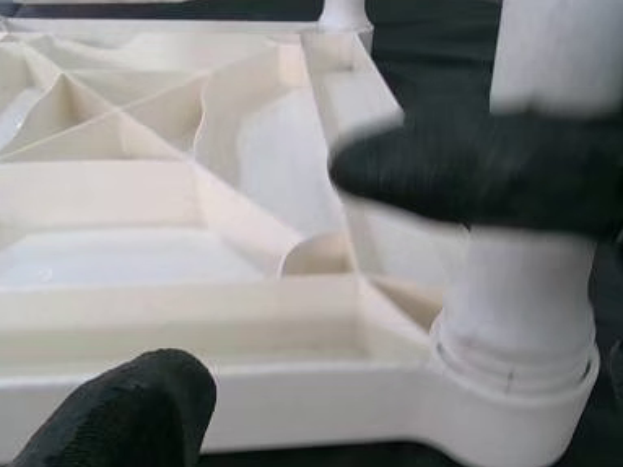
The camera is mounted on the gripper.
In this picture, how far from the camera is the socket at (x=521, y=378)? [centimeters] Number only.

20.1

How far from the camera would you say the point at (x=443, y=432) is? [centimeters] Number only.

22.2

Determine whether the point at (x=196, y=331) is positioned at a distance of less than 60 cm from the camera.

Yes

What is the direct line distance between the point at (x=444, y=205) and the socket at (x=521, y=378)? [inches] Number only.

2.7

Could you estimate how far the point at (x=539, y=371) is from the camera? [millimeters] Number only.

200

